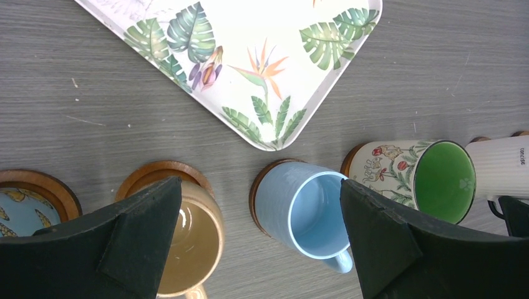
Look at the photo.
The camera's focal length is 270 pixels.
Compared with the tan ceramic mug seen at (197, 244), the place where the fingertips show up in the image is higher.
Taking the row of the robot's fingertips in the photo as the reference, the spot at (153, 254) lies below it.
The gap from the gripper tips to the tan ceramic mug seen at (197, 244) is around 14.9 cm.
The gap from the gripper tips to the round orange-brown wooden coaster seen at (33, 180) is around 24.5 cm.
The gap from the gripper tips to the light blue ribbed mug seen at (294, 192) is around 12.1 cm.
